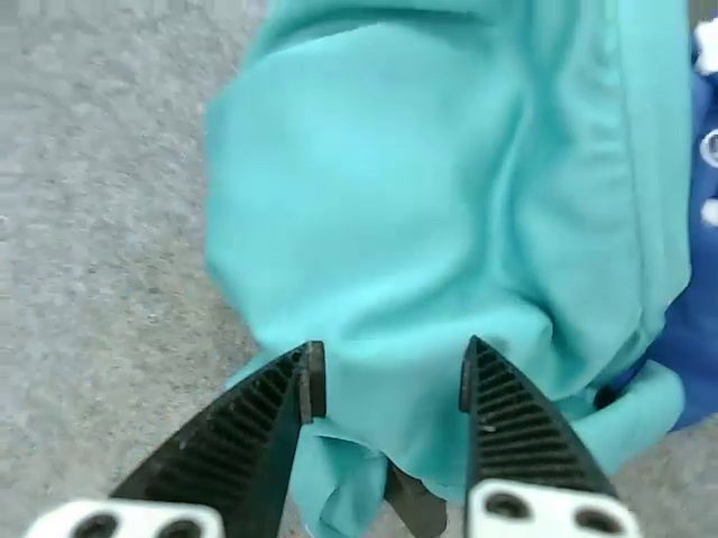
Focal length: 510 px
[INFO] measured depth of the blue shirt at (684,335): 18.1 centimetres
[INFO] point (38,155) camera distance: 20.3 centimetres
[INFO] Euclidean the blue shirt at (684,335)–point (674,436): 6.1 centimetres
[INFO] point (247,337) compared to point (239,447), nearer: point (239,447)
